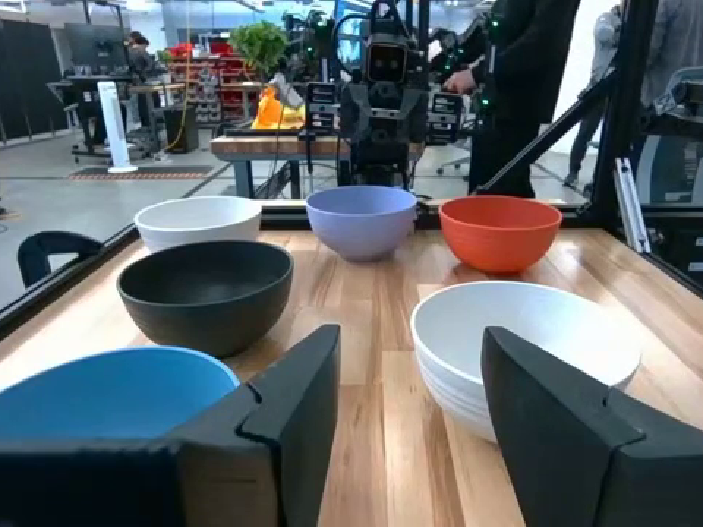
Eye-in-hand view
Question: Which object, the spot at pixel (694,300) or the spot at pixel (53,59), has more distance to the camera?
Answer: The more distant is the spot at pixel (53,59).

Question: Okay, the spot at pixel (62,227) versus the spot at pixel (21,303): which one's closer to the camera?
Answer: The spot at pixel (21,303) is nearer.

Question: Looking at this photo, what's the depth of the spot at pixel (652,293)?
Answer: Maybe 51.9 cm.

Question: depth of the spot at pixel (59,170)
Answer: It's 469.9 cm away.

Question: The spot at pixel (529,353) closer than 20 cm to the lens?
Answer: Yes.

